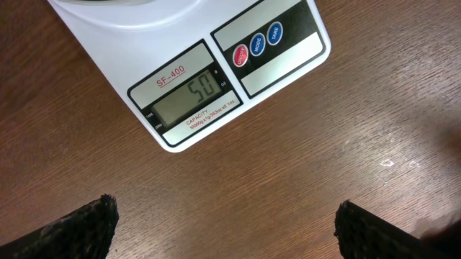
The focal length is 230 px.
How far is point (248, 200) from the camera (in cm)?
22.1
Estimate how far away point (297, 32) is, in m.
0.17
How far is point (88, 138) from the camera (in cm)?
19.9
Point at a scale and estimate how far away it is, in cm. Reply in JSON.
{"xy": [194, 57], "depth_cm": 16.6}
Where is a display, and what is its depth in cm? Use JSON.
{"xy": [200, 89], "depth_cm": 17.5}
